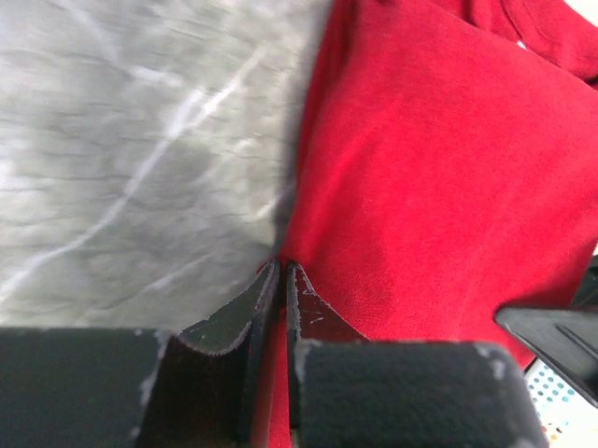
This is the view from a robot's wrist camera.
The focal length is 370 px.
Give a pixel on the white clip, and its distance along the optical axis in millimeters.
I can't find the white clip in this picture.

Tell which is farther away: the dark red t-shirt @ [439, 159] or the point at [315, 154].
My answer is the dark red t-shirt @ [439, 159].

